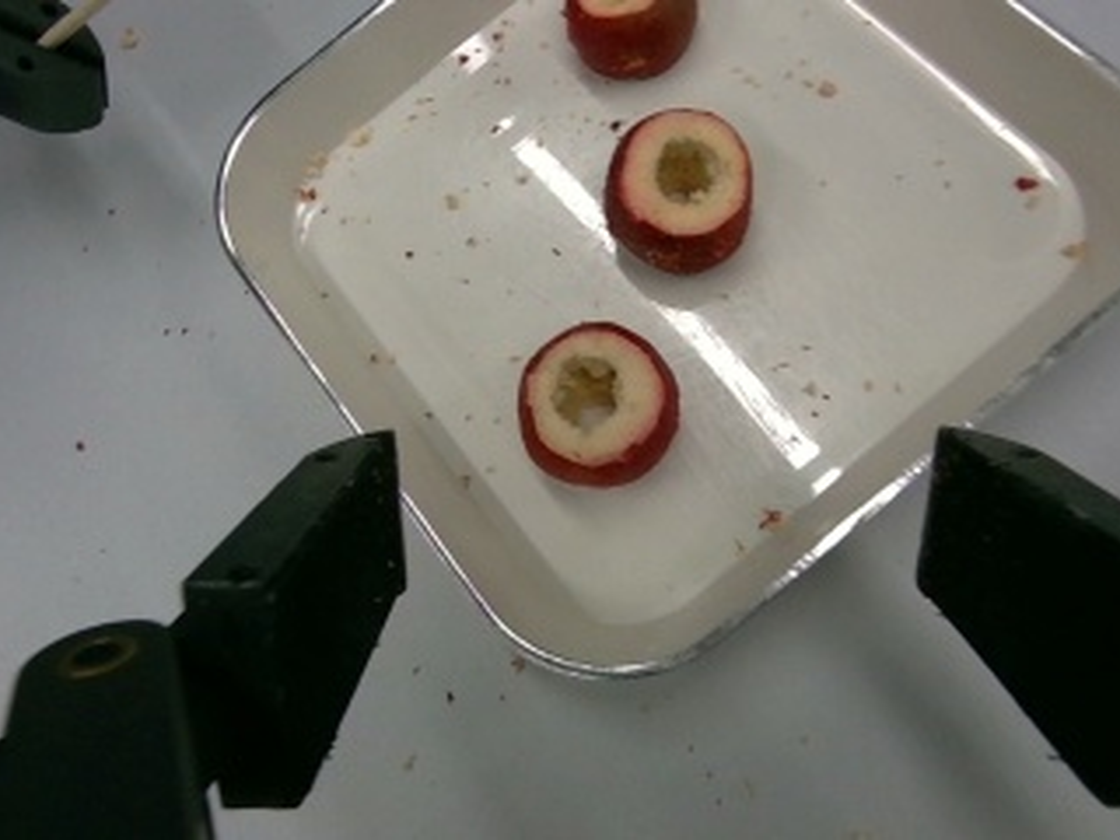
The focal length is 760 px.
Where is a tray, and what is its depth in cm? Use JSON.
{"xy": [964, 148], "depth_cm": 15.5}
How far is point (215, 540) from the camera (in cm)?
16.7
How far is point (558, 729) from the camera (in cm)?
14.6
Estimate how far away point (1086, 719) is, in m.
0.072
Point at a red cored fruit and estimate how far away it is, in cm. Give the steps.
Pixel: (596, 390)
Endpoints: (598, 323), (598, 484)
Apparent span = 484 - 323 = 161 px
Actual span ≈ 2.9 cm
Distance = focal length * actual span / apparent span = 760 * 2.9 / 161 = 13.7 cm
